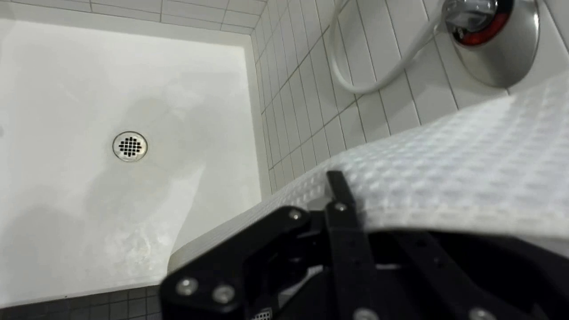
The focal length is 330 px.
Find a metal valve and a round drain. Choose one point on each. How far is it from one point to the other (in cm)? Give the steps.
Metal valve: at (502, 58), depth ≈ 46.1 cm
Round drain: at (129, 146), depth ≈ 121.8 cm
Difference in the image plane ≈ 89.2 cm
Depth difference = 121.8 - 46.1 = 75.7 cm
Straight-line distance = √(difference in the image plane² + depth difference²) = √(89.2² + 75.7²) = 117.0 cm
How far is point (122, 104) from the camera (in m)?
1.26
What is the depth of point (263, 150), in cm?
136.9
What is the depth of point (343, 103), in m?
0.86
